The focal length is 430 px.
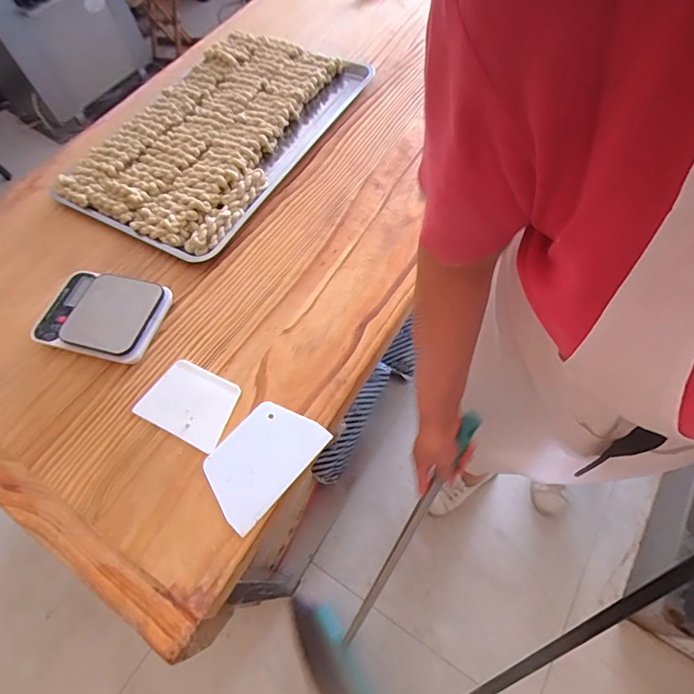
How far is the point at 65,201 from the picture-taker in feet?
2.418

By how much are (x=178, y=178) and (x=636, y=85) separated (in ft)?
2.402

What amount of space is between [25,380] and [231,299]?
312mm

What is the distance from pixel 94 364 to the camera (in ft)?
2.059

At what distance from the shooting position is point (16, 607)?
3.317 ft

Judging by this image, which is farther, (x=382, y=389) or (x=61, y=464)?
(x=382, y=389)

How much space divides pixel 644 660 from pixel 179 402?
3.710ft

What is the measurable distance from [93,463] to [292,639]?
706mm

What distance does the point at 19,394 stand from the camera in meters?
0.611

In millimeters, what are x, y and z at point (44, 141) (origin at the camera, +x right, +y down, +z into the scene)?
(-1024, -696, 1459)

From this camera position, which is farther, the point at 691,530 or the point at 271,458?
the point at 691,530

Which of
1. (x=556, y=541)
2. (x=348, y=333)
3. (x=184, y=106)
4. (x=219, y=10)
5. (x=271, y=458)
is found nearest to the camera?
(x=271, y=458)

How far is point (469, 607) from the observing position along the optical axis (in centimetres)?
102.8

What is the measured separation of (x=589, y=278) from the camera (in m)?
0.219

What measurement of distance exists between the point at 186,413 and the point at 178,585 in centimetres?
20.4

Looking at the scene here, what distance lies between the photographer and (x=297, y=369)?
0.617m

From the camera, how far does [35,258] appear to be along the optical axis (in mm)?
721

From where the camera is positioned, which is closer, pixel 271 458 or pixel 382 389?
pixel 271 458

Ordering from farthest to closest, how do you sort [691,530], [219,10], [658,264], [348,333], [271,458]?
[219,10] > [691,530] > [348,333] > [271,458] > [658,264]

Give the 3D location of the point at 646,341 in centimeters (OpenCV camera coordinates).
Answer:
(15.3, -0.3, 22.0)

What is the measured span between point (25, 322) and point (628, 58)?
0.792 meters

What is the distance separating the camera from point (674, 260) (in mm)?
183

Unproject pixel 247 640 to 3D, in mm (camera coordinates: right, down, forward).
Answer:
(-231, 681, 1000)
